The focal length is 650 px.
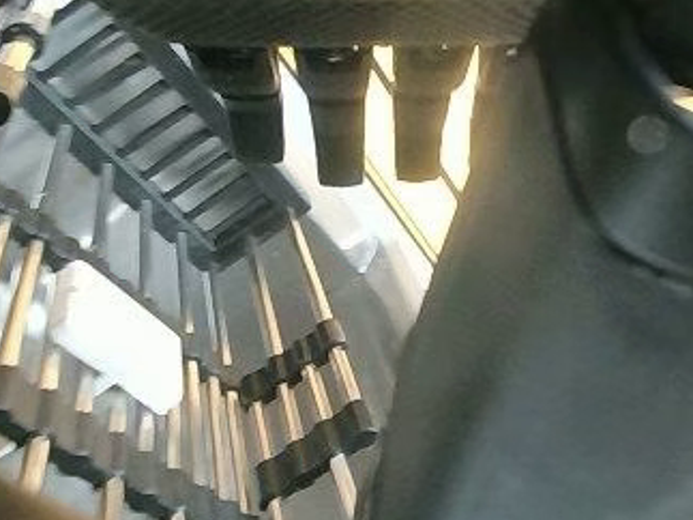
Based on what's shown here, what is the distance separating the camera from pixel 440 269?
69mm

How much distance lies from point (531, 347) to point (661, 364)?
11 millimetres

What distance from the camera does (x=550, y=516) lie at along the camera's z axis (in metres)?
0.067

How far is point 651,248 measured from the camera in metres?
0.049

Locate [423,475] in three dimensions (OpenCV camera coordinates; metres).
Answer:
(0.009, 0.024, 0.073)

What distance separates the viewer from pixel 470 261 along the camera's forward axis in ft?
0.203

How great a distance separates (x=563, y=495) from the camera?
0.213 ft

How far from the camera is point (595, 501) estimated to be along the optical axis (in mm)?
64

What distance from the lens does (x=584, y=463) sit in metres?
0.062

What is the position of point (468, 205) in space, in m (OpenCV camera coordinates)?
(0.012, -0.005, 0.062)

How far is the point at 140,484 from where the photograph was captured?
28.1cm

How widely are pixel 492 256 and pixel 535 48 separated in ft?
0.061

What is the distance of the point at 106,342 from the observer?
31.3 centimetres

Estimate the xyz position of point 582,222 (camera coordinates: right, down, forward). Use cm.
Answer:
(1.9, -0.3, 5.1)
